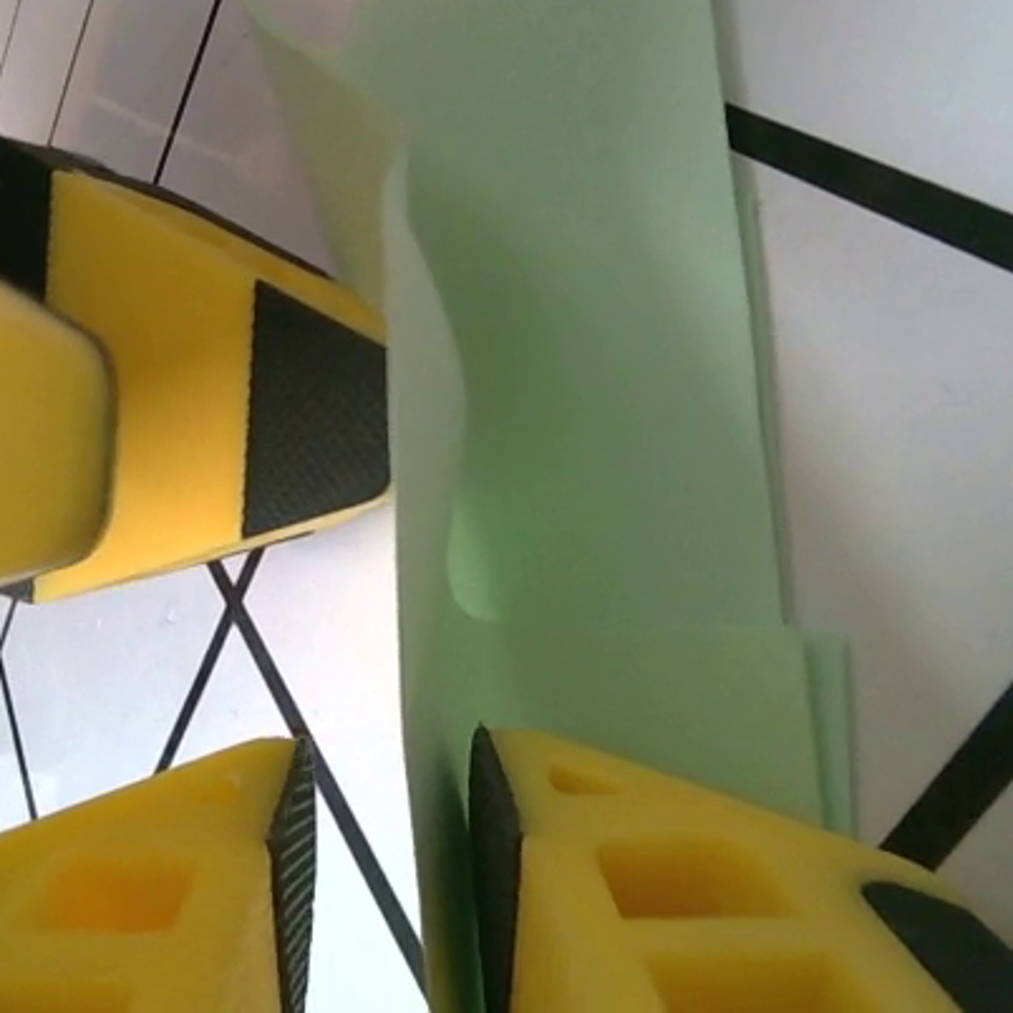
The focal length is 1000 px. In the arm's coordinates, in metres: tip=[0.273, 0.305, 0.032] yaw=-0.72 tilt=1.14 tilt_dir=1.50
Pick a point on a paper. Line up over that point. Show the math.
Paper: pixel (578, 434)
Where the gripper would land: (426, 785)
Offset right in the picture ≈ 0.008 m
Offset up in the picture ≈ 0.036 m
Picture right, in the arm's axes = (cos(yaw), sin(yaw)) = (cos(-0.72), sin(-0.72)) = (0.752, -0.659)
Picture up, in the arm's axes = (-sin(yaw), cos(yaw)) = (0.659, 0.752)
Move = offset right × picture right + offset up × picture up = 0.008 × (0.752, -0.659) + 0.036 × (0.659, 0.752) = (0.030, 0.022) m
New position = tip + move = (0.273, 0.305) + (0.030, 0.022) = (0.303, 0.327) m
Length of the move = √(0.030² + 0.022²) = 0.037 m
Lined up before moving (within 0.02 m)? 0.037 ≥ 0.02, so no
